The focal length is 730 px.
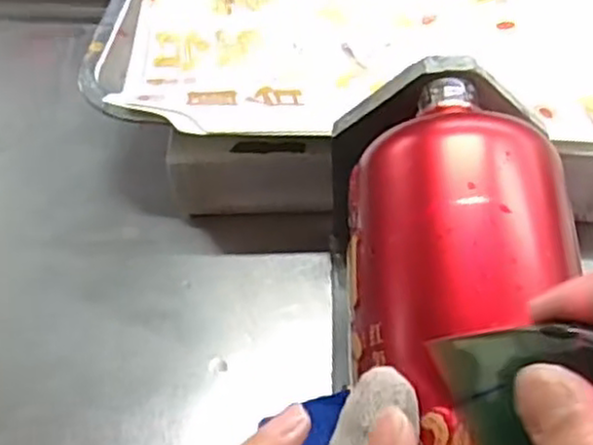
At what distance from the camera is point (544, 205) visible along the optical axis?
260 millimetres

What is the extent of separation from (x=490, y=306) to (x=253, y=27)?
255 millimetres

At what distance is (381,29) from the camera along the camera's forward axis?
427mm

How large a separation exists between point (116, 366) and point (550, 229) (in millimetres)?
221

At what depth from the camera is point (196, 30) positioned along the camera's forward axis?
0.433m

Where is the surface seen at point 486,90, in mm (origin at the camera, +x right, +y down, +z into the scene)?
(81, -56, 300)

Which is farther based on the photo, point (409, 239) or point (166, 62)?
point (166, 62)

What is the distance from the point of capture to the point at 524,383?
194mm

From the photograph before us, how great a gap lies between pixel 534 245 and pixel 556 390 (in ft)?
0.256

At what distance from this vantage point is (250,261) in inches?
15.79

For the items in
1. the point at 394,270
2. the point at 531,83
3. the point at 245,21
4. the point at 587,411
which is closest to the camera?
the point at 587,411

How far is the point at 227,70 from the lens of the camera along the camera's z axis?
0.411 m

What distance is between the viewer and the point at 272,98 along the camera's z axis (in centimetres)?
38.9

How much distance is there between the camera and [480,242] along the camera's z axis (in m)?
0.254

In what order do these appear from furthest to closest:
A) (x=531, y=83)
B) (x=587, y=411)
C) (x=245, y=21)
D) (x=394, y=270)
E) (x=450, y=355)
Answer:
(x=245, y=21), (x=531, y=83), (x=394, y=270), (x=450, y=355), (x=587, y=411)

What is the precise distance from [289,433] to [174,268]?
0.188m

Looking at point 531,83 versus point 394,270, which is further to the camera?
point 531,83

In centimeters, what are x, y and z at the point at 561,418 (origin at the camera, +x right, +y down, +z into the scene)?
(6.8, 5.0, 18.3)

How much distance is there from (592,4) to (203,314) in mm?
299

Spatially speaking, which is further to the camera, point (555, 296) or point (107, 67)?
point (107, 67)

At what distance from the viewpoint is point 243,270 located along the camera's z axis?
1.308 ft

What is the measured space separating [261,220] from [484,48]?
0.165 m

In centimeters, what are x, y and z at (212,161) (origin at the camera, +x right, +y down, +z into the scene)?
(-4.2, -3.2, 38.2)
